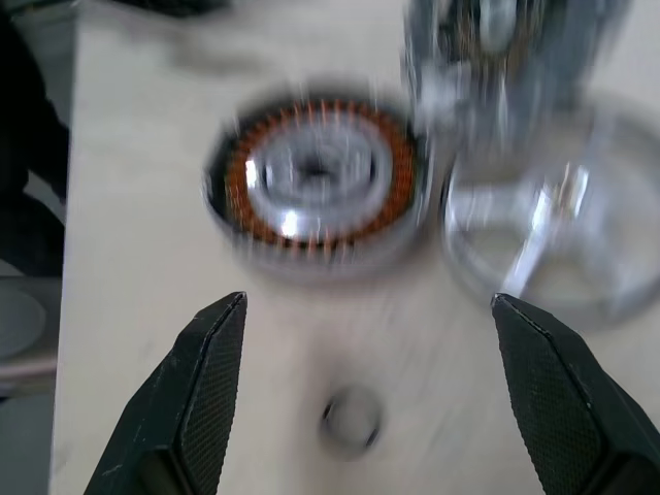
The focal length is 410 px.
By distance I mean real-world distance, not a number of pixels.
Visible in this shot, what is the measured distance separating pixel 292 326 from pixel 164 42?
214mm

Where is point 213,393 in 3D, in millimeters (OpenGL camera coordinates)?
(-20, -27, -76)

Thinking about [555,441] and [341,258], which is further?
[341,258]

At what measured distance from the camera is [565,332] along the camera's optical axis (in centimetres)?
8.0

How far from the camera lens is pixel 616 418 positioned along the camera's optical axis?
0.063 meters

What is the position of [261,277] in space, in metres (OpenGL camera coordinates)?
(-0.024, -0.011, -0.160)

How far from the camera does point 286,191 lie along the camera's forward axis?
0.530 ft

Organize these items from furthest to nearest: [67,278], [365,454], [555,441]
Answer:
[67,278] → [365,454] → [555,441]

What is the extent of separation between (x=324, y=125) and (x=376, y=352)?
9.8 cm

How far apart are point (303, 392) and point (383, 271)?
54 millimetres

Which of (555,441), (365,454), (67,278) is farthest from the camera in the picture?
(67,278)

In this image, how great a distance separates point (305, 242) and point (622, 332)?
0.113 m

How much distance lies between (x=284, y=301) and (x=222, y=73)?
155 millimetres

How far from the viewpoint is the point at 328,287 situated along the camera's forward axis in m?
0.157

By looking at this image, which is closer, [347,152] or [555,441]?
[555,441]

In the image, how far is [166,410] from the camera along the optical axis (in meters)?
0.064

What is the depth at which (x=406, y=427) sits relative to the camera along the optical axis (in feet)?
0.431

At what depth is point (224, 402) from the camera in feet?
0.268

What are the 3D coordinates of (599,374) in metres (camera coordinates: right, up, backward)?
(0.048, -0.022, -0.070)

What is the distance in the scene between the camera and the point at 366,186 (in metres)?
0.159

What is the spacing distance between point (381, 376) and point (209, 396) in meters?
0.081

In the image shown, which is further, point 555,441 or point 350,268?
point 350,268

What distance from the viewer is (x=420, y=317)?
0.150 m
